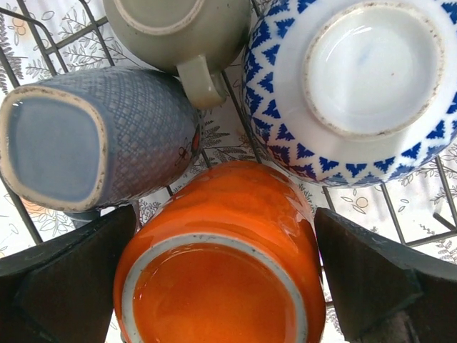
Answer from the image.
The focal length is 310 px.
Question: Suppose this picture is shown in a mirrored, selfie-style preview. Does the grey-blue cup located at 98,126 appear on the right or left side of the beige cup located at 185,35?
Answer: right

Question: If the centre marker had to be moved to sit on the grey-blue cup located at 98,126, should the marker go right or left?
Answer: left

